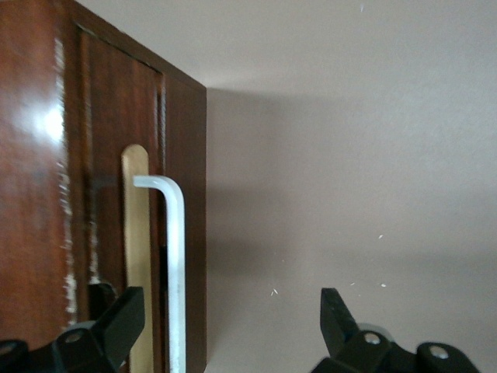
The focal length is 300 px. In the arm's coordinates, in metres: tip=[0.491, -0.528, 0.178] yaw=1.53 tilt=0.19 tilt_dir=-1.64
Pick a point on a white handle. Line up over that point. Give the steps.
White handle: at (175, 202)
Where the gripper would land: (272, 231)
Error right in the image ≈ -0.045 m
Error up in the image ≈ 0.052 m
Image right, in the arm's axes = (cos(yaw), sin(yaw)) = (cos(1.53), sin(1.53)) = (0.041, 0.999)
Image up, in the arm's axes = (-sin(yaw), cos(yaw)) = (-0.999, 0.041)
Move = error right × image right + error up × image up = -0.045 × (0.041, 0.999) + 0.052 × (-0.999, 0.041) = (-0.054, -0.043) m
New position = tip + move = (0.491, -0.528) + (-0.054, -0.043) = (0.437, -0.571) m
Length of the move = √((-0.054)² + (-0.043)²) = 0.069 m
Lined up already (within 0.02 m)? 0.069 ≥ 0.02, so no
